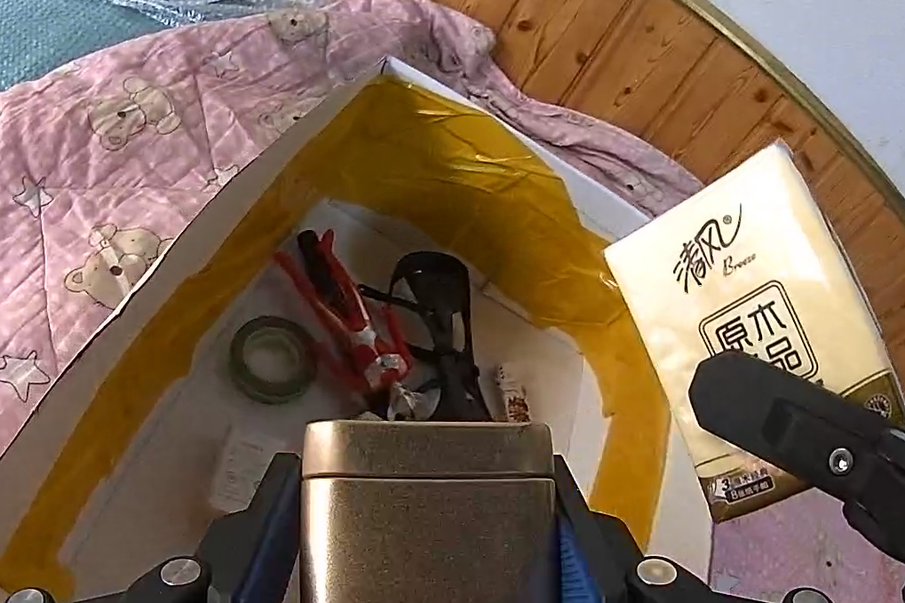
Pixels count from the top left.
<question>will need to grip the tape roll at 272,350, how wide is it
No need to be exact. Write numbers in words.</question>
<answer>five centimetres</answer>
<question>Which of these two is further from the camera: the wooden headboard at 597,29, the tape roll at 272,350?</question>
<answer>the wooden headboard</answer>
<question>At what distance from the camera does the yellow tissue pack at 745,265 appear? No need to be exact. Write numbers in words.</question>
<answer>ten centimetres</answer>
